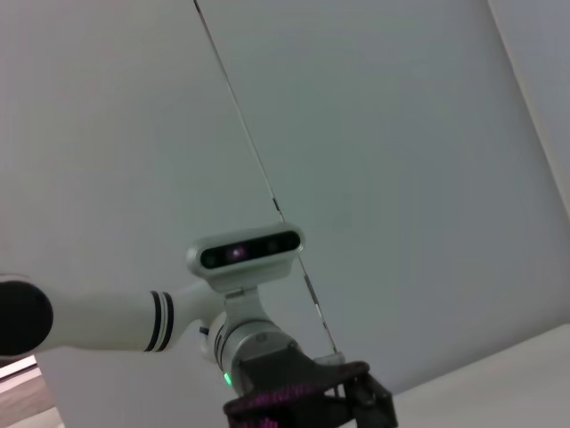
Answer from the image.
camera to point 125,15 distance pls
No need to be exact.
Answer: approx. 30 inches
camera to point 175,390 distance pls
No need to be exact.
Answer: approx. 31 inches
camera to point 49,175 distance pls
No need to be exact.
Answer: approx. 30 inches
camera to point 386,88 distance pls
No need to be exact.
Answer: approx. 32 inches
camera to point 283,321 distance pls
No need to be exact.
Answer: approx. 31 inches
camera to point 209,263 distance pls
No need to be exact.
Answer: approx. 17 inches
